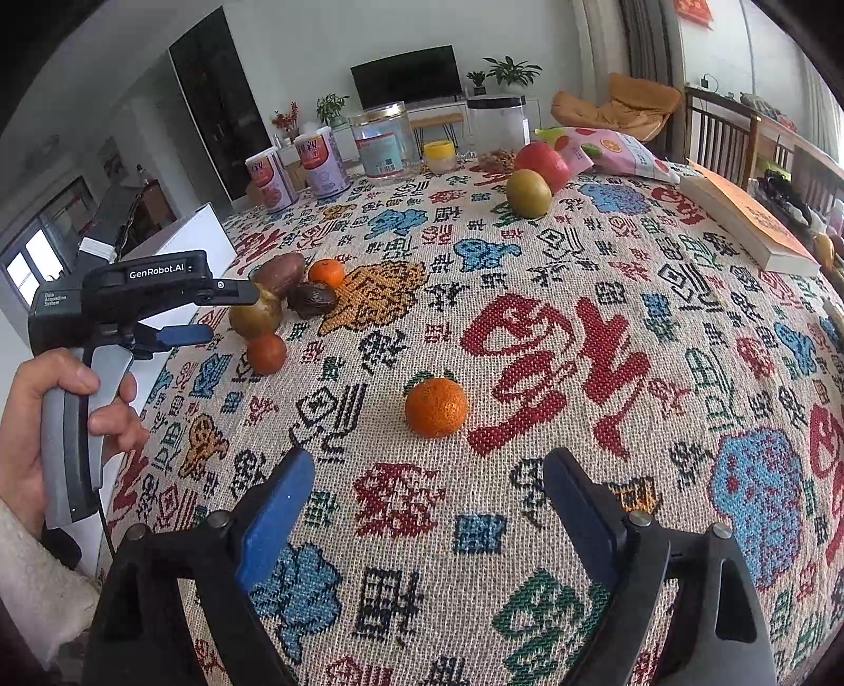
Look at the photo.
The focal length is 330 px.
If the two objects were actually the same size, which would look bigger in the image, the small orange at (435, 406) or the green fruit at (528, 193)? The small orange.
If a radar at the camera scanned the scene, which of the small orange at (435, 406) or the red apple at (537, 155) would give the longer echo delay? The red apple.
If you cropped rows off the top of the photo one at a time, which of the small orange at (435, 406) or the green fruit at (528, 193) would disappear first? The green fruit.
